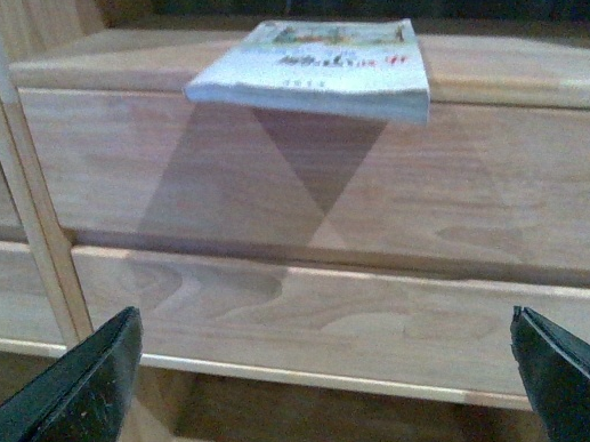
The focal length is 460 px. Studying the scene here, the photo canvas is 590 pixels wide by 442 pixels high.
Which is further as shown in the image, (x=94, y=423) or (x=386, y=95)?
(x=386, y=95)

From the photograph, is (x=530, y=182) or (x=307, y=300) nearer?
(x=530, y=182)

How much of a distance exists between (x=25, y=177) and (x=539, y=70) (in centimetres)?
43.9

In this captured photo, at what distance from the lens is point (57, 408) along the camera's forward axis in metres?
0.069

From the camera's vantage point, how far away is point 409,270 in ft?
1.350

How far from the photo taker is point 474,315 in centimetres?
42.2

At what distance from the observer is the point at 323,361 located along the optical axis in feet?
1.578

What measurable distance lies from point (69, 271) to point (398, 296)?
1.093ft

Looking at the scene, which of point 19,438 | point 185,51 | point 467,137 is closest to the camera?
point 19,438

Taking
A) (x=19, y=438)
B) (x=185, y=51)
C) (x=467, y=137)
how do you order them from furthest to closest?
(x=185, y=51) → (x=467, y=137) → (x=19, y=438)

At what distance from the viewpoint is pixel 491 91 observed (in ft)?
1.063

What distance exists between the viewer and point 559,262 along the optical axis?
38.1 centimetres

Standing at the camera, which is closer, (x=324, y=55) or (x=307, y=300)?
(x=324, y=55)

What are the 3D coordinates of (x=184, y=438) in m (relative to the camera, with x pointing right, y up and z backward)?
(-0.195, -0.383, -0.792)

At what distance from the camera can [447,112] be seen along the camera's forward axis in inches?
13.09

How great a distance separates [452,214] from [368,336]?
15.7cm

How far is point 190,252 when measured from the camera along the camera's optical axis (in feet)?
1.414

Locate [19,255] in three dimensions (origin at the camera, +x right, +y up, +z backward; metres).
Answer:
(-0.284, -0.035, -0.460)

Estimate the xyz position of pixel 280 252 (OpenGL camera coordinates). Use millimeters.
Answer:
(-14, -29, -413)

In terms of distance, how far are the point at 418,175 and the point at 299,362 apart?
24.7 cm

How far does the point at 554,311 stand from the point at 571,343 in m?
0.374

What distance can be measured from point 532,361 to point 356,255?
310 millimetres

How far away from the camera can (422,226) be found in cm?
37.8
